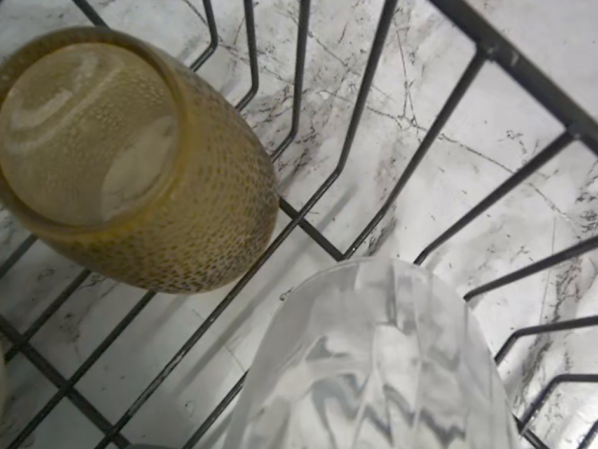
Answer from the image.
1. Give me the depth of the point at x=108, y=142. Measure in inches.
4.4 in
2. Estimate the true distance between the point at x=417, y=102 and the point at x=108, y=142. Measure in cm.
13.8 cm
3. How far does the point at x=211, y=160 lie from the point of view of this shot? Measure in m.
0.111 m
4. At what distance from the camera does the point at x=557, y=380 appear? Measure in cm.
17.9 cm
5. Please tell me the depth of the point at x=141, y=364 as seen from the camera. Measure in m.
0.191 m
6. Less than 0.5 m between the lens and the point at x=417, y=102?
Yes
